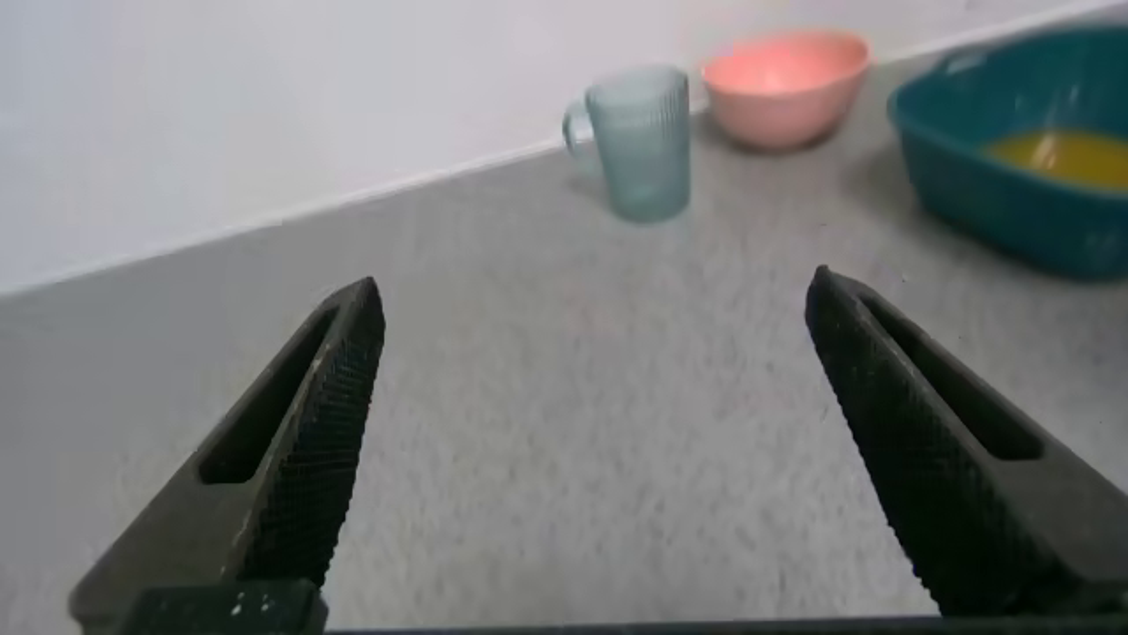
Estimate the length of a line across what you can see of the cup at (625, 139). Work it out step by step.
Actual size ~ 13.7 cm
Endpoints: (624, 73), (627, 220)
Apparent size = sqrt((627 - 624)**2 + (220 - 73)**2) = 147 px
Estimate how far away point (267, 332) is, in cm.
51.7
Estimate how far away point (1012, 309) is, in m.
0.34
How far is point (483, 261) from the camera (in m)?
0.52
